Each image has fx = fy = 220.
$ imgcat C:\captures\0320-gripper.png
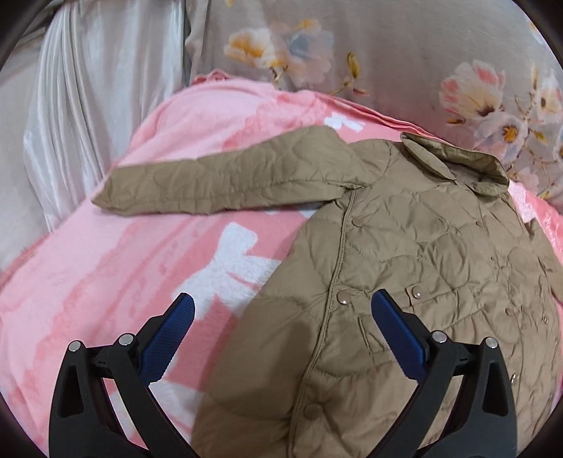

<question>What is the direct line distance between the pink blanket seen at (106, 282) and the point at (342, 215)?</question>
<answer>~29.3 cm</answer>
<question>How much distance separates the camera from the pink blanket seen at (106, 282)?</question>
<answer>~19.0 cm</answer>
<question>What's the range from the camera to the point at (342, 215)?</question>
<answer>~23.7 cm</answer>
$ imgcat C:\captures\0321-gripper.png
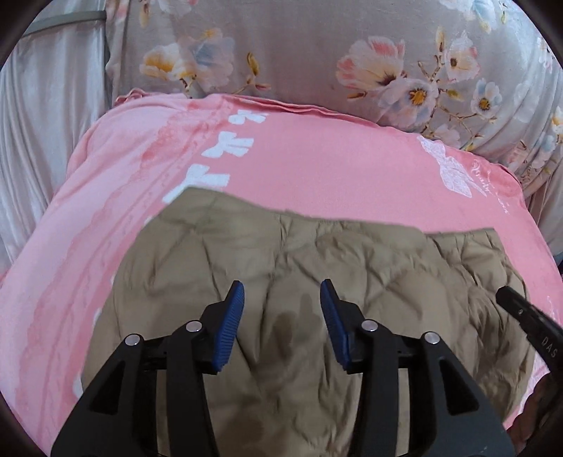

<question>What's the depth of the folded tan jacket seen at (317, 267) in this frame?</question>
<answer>~17.0 cm</answer>
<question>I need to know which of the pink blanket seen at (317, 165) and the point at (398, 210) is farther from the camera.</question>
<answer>The pink blanket seen at (317, 165)</answer>
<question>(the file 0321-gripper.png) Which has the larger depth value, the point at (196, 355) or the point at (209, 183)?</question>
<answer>The point at (209, 183)</answer>
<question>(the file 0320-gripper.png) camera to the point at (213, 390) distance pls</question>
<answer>~11.8 cm</answer>
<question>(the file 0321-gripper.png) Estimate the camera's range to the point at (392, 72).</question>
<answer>~40.1 cm</answer>
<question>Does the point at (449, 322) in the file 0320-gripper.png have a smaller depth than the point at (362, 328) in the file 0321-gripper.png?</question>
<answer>No</answer>
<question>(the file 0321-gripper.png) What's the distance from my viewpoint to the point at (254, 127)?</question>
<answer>~48.7 cm</answer>
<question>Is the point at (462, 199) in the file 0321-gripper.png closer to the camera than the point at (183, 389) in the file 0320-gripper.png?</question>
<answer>No</answer>
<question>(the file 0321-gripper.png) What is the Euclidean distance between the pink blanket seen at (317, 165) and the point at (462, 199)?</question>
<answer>~37.1 cm</answer>
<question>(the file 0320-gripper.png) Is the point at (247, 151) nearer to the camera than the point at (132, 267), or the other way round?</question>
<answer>The point at (132, 267)</answer>
